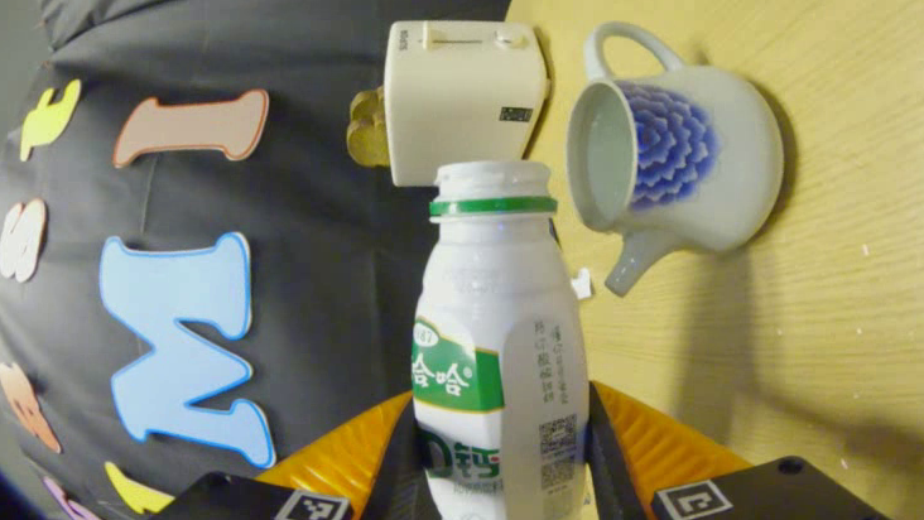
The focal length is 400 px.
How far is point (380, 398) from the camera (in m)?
0.473
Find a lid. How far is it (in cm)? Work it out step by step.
Pixel: (477, 184)
Edges: (439, 189), (547, 186)
Apparent size = √((547 − 439)² + (189 − 186)²) = 108 px
True size ≈ 3.1 cm
Distance = focal length × true size / apparent size = 400 × 3.1 / 108 = 11.5 cm
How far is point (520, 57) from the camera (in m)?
0.395
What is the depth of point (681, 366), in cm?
19.3
